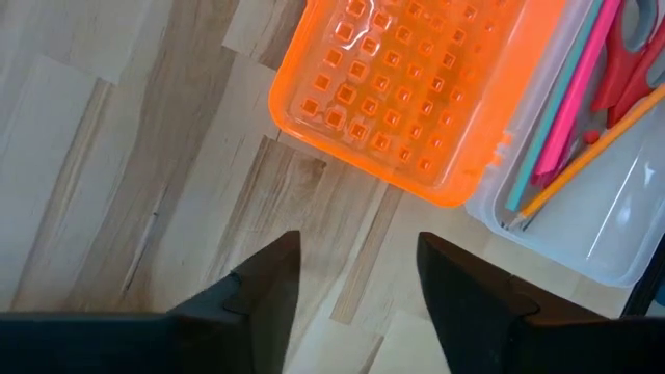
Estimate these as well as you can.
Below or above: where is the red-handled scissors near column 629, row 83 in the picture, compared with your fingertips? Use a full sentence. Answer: The red-handled scissors near column 629, row 83 appears above the fingertips in the picture.
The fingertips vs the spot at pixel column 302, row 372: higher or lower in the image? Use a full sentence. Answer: The fingertips are higher in the image.
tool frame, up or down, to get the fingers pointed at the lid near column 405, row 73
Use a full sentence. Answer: To aim directly at the lid near column 405, row 73, the end effector must shift, in its own frame, up.
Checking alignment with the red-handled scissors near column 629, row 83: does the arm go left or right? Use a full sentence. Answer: The red-handled scissors near column 629, row 83 lies to the gripper's right.
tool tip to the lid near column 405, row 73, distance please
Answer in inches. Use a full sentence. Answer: The gap between the jaw tips and the lid near column 405, row 73 is about 5.8 inches.
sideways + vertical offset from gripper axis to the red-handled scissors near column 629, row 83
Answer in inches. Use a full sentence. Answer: To center the red-handled scissors near column 629, row 83 on the tool axis, the gripper moves 7.7 inches to the right and 1.8 inches up.
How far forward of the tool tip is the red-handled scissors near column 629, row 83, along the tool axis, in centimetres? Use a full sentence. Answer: To be level with the red-handled scissors near column 629, row 83, the gripper must still advance 15.0 centimetres.
